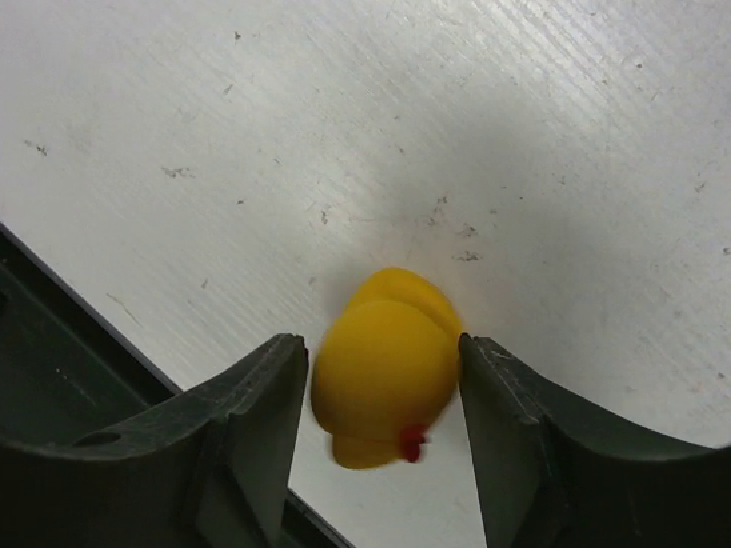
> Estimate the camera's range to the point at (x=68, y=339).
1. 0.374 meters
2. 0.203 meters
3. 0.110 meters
2. 0.203 meters
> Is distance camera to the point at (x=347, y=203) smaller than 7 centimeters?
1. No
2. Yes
1. No
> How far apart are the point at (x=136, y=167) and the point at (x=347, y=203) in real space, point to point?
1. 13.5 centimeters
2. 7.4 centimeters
2. 7.4 centimeters
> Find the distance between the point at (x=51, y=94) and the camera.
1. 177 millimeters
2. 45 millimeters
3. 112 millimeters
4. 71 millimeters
1. 177 millimeters
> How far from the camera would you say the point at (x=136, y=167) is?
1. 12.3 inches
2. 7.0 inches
2. 7.0 inches
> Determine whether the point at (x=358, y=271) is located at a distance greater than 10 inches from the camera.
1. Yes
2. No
2. No
